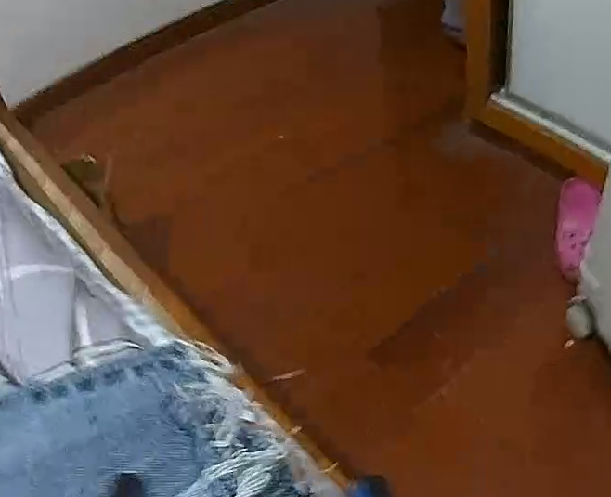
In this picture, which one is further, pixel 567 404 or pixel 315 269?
pixel 315 269

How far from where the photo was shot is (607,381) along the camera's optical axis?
725mm

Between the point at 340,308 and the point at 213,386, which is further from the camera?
the point at 340,308

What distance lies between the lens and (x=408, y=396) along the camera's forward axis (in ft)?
2.486

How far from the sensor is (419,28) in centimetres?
155.9

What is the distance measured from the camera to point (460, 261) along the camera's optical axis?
91.6 cm

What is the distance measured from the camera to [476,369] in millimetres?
772

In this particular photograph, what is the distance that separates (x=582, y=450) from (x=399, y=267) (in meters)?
0.407

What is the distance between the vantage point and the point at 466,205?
3.308ft

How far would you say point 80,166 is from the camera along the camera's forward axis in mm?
844

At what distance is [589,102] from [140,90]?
1.112 meters

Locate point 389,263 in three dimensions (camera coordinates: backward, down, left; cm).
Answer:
(-93.1, 2.2, -13.7)

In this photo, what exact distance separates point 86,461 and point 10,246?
0.712ft

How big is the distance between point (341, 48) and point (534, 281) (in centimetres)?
90.1

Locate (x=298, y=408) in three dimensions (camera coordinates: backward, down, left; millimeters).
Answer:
(-765, 218, 8)

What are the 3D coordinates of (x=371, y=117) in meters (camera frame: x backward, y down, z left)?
(-1.241, -0.291, -0.148)

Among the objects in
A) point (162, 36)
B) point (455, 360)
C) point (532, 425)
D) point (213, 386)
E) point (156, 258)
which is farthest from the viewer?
point (162, 36)

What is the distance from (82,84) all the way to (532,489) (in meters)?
1.517

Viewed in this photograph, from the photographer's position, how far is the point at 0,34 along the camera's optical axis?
1334mm

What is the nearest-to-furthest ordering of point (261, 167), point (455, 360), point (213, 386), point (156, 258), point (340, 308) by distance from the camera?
point (213, 386), point (455, 360), point (340, 308), point (156, 258), point (261, 167)

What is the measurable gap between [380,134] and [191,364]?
103.2 centimetres

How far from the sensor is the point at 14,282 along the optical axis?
1.000 ft
